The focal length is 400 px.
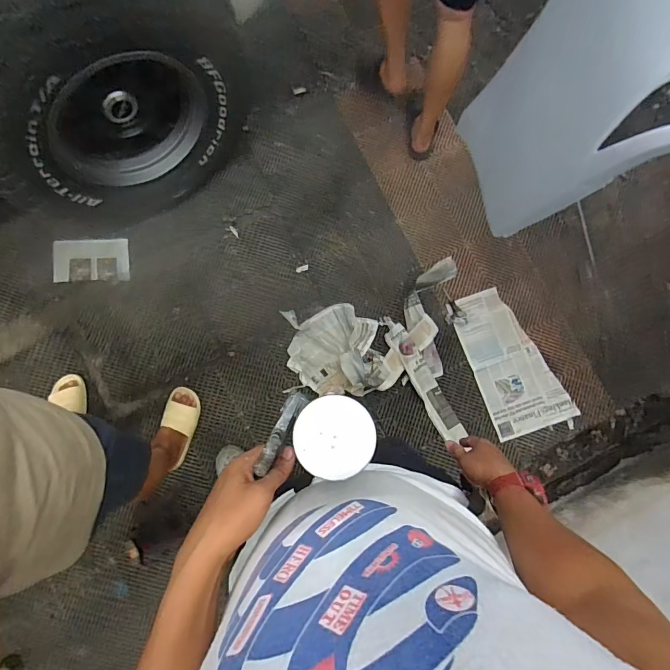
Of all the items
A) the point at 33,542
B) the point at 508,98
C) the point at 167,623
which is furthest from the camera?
the point at 508,98

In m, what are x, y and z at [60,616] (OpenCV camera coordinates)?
(-0.883, 0.905, 1.273)

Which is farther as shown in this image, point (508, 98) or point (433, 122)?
point (433, 122)

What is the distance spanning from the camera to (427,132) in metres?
1.486

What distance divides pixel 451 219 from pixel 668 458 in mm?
1120

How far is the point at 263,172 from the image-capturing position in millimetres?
1618

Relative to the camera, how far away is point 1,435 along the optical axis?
1.659 feet

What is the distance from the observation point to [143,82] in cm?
116.3

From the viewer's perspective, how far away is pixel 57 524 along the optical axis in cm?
55.4

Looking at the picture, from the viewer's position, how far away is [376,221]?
5.167 feet

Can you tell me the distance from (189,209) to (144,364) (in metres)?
0.609

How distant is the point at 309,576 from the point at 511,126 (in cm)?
116.9

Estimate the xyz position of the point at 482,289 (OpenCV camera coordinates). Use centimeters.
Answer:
(56.7, -17.5, 152.4)

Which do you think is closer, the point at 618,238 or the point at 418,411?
the point at 418,411

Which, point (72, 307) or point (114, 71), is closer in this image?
point (114, 71)

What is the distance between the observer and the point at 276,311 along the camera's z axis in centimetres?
148.6

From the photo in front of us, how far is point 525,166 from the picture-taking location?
1.061 meters

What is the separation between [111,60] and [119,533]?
143.6cm

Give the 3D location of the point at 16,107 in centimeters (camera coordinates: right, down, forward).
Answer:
(-75.6, -54.1, 94.1)

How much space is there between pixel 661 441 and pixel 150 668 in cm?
191.6

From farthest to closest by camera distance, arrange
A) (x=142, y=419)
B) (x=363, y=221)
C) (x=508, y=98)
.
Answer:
(x=363, y=221) > (x=142, y=419) > (x=508, y=98)

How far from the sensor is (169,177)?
1406mm

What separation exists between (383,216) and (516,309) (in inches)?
25.03
